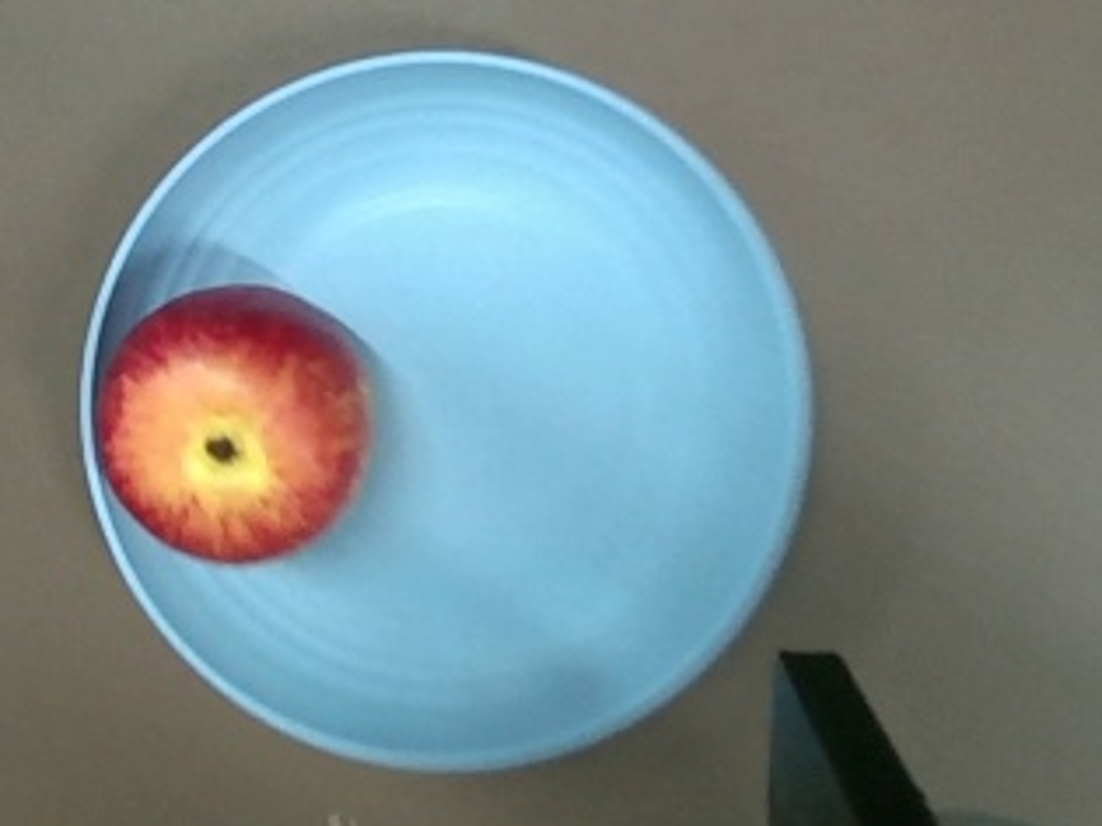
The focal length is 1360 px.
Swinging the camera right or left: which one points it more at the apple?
left
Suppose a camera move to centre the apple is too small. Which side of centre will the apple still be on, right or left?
left
